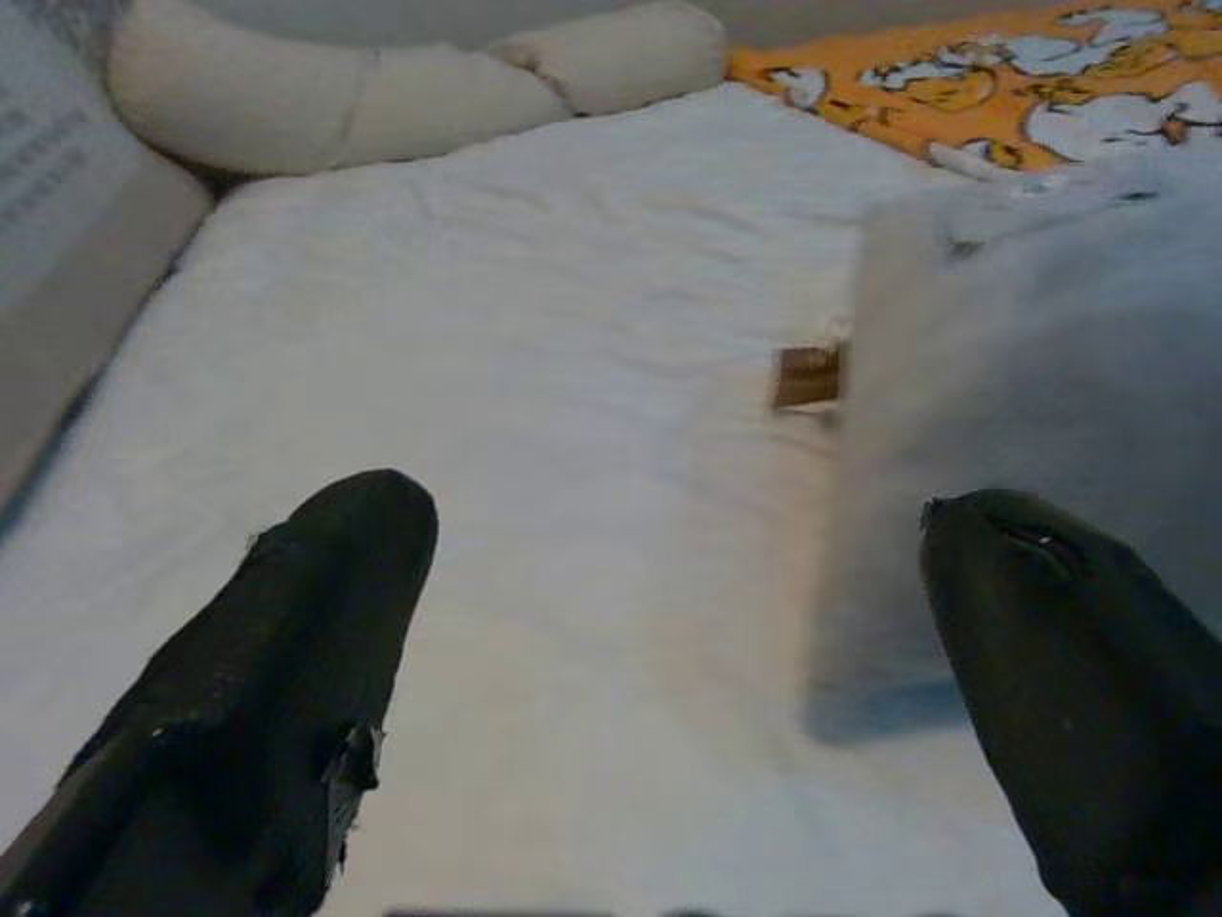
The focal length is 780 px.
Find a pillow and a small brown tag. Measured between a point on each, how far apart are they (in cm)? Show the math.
Pillow: pixel (1032, 325), depth ≈ 24.0 cm
Small brown tag: pixel (806, 375), depth ≈ 41.4 cm
Offset across the image ≈ 2.8 cm
Depth offset = 41.4 − 24.0 = 17.4 cm
Total distance = √(offset across the image² + depth offset²) = √(2.8² + 17.4²) = 17.6 cm
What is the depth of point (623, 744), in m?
0.28
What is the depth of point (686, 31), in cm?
100.2
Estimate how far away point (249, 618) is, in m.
0.07
